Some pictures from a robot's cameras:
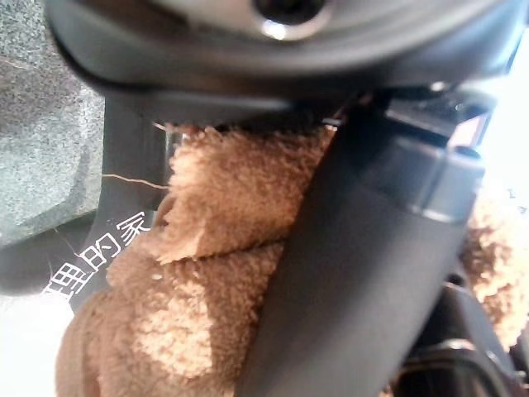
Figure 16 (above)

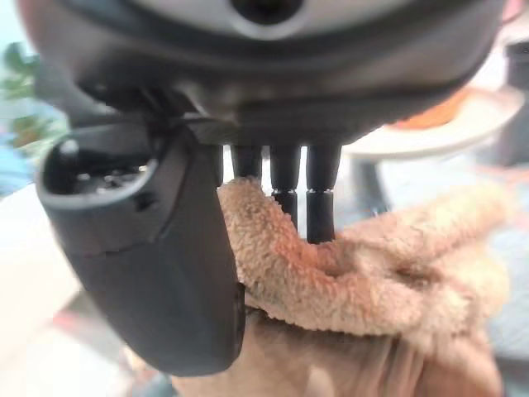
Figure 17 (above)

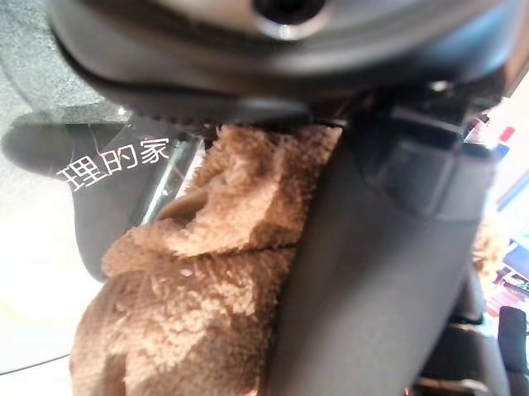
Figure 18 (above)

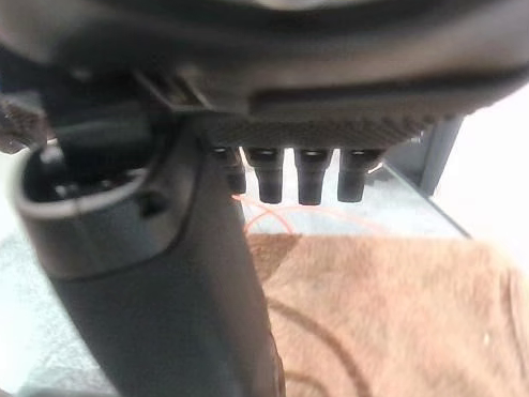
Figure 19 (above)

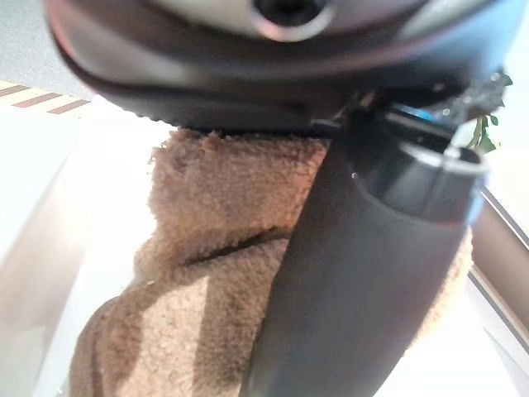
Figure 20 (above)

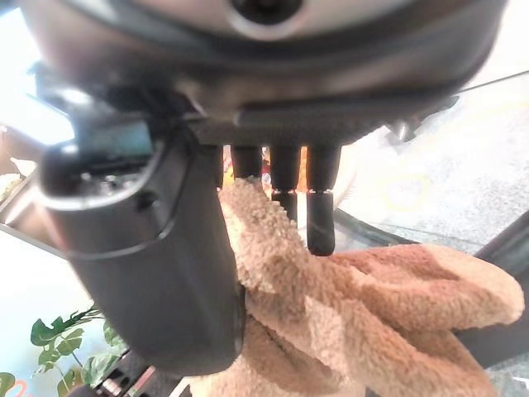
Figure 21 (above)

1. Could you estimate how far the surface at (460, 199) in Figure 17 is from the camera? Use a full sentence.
The estimated depth of the surface at (460, 199) in Figure 17 from the camera is 9.0 cm.
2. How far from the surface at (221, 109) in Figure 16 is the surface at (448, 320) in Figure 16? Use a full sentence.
The 3D distance between the surface at (448, 320) in Figure 16 and the surface at (221, 109) in Figure 16 comes to 7.3 cm.
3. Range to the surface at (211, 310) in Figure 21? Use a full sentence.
The photo places the surface at (211, 310) in Figure 21 at a depth of 6.7 cm.
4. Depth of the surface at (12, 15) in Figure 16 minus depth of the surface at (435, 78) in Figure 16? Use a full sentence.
Behind the surface at (435, 78) in Figure 16, at a greater camera distance, sits the surface at (12, 15) in Figure 16, by 31.2 cm.
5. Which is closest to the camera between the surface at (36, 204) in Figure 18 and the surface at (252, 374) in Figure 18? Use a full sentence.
Of the surface at (252, 374) in Figure 18 and the surface at (36, 204) in Figure 18, the one nearer the lens is the surface at (252, 374) in Figure 18.
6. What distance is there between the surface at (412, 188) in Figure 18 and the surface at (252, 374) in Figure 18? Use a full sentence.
The distance of the surface at (412, 188) in Figure 18 from the surface at (252, 374) in Figure 18 is about 7.0 cm.
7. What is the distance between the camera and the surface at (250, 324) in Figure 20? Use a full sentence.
The camera sees the surface at (250, 324) in Figure 20 at a depth of 7.8 cm.
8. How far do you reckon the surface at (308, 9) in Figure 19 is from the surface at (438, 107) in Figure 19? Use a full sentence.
The straight-line distance between the surface at (308, 9) in Figure 19 and the surface at (438, 107) in Figure 19 is 3.1 cm.
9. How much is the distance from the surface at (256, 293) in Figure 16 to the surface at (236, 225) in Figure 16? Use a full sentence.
A string stretched from the surface at (256, 293) in Figure 16 to the surface at (236, 225) in Figure 16 would measure 1.9 cm.
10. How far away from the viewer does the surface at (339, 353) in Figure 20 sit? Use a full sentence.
The estimated depth of the surface at (339, 353) in Figure 20 from the camera is 6.2 cm.
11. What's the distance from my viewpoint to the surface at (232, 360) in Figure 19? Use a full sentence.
The camera sees the surface at (232, 360) in Figure 19 at a depth of 6.7 cm.
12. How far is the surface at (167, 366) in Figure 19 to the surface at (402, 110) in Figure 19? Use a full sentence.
The surface at (402, 110) in Figure 19 lies at a distance from the surface at (167, 366) in Figure 19 of about 6.6 cm.
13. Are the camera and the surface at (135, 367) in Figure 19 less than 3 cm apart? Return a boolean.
false
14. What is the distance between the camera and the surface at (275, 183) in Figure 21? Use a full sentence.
Along the camera's viewing axis, the surface at (275, 183) in Figure 21 is 14.0 cm out.
